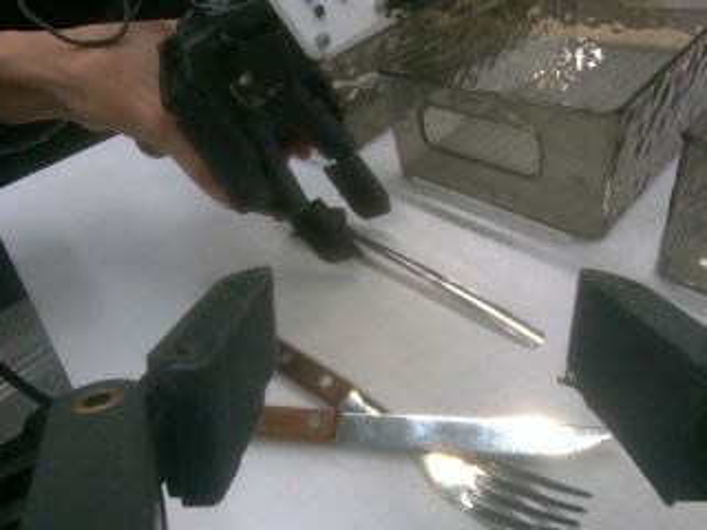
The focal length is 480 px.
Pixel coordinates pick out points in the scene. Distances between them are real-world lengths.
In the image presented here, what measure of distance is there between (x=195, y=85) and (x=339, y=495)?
17.8 cm

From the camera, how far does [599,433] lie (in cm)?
17.9

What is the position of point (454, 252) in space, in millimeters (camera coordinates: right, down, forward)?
(58, -7, 275)

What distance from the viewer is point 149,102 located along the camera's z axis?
243mm

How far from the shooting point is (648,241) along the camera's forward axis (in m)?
0.246

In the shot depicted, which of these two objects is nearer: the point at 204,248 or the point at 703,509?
the point at 703,509

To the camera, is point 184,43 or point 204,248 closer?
point 184,43

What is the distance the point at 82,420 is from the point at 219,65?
0.180m

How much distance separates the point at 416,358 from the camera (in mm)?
228

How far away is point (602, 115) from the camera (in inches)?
8.11

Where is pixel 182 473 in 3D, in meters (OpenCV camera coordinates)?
(-0.024, 0.030, 0.070)

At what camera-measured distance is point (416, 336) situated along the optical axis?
23.8 cm

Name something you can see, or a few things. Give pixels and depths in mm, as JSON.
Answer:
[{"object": "knife", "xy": [442, 433], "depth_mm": 192}]

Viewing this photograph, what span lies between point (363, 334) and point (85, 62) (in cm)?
19.8

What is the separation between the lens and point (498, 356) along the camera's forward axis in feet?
0.714

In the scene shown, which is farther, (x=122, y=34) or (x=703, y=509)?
(x=122, y=34)

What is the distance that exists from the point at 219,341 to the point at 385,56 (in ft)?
1.123

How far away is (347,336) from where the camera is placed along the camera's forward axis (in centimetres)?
24.8
